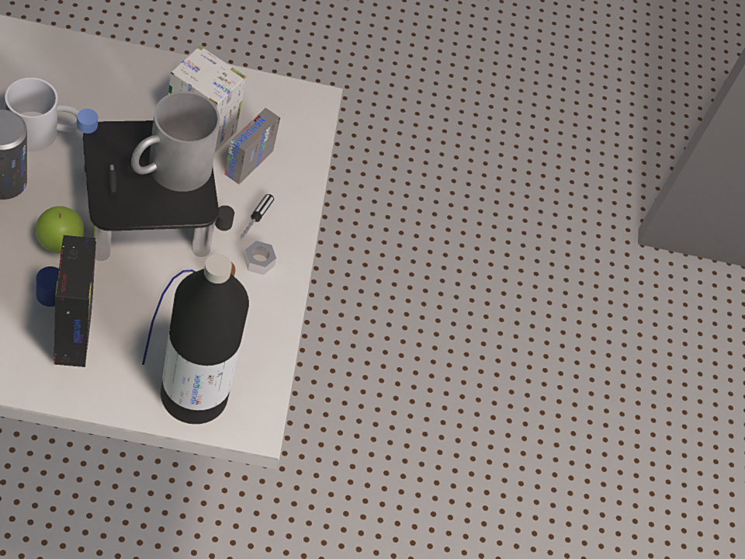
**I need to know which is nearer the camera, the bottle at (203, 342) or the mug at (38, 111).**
The bottle.

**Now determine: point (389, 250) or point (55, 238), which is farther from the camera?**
Point (389, 250).

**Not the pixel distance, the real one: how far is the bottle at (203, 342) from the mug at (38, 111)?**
Roughly 0.57 meters.

